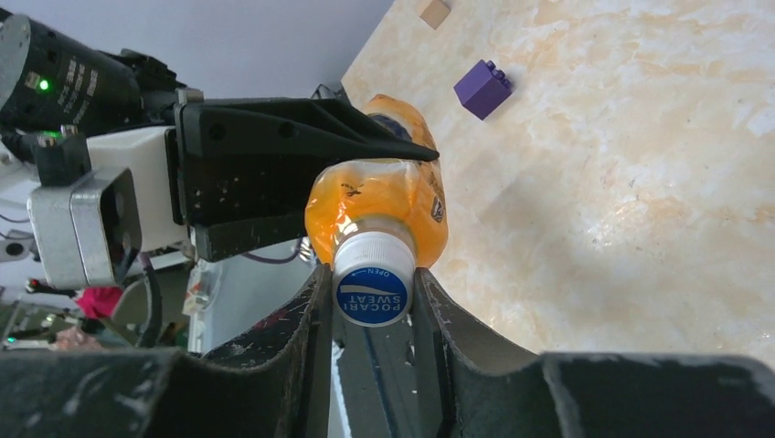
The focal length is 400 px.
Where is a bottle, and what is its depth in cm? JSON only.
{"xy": [375, 213], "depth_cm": 15.7}
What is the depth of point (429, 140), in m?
0.256
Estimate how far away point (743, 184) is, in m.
0.219
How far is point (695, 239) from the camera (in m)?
0.228
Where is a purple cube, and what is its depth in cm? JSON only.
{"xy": [483, 88], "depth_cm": 36.5}
